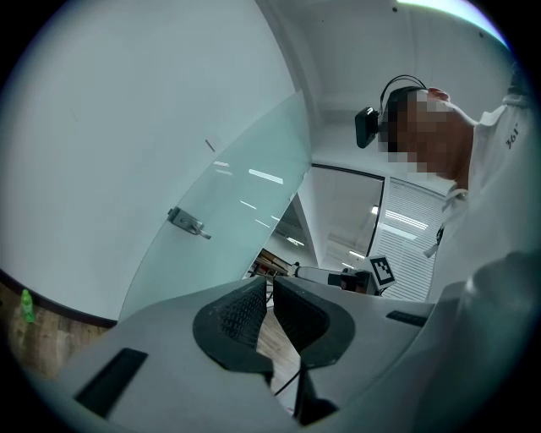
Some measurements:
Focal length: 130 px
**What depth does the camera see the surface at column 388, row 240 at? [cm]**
81.7 centimetres from the camera.

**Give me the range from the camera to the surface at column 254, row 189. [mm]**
It's roughly 862 millimetres from the lens.

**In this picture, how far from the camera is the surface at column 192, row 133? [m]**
Estimated at 0.414 metres.

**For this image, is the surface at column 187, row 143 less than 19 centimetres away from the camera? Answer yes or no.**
No

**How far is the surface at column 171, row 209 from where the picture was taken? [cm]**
Maybe 45.3 centimetres.

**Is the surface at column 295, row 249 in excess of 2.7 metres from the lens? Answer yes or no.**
Yes

